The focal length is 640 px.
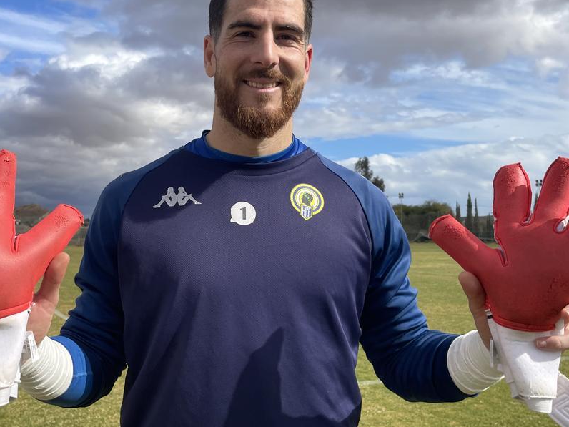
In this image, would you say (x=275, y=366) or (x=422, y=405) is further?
(x=422, y=405)

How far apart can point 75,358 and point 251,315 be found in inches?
23.1

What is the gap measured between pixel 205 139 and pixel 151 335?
2.35 feet

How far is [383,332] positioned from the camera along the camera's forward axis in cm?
218

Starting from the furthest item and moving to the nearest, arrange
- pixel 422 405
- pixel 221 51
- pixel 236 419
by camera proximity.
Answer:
1. pixel 422 405
2. pixel 221 51
3. pixel 236 419

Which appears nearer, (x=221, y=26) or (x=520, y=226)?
(x=520, y=226)

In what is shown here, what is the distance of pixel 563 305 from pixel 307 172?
85 cm

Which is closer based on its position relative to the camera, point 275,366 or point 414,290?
point 275,366

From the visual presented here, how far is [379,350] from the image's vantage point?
2.21 meters

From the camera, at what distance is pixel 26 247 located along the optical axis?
1.70 m

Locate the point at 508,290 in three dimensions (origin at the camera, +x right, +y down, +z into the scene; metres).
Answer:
(0.59, 0.20, 1.73)

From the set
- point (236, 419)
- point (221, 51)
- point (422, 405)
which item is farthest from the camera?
point (422, 405)

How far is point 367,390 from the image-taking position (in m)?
5.95

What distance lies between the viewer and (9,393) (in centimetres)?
165

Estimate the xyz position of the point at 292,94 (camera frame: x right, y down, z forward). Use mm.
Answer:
(25, -387, 2077)

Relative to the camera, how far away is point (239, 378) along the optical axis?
1775mm

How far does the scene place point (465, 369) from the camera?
1.90m

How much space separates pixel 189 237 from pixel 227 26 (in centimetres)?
70

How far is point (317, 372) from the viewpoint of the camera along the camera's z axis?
1850 mm

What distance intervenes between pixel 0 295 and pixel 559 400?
5.07 ft

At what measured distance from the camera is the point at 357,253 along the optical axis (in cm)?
200

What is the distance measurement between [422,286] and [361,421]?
10956mm

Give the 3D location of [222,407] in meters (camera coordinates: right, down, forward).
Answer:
(-0.17, 0.54, 1.77)
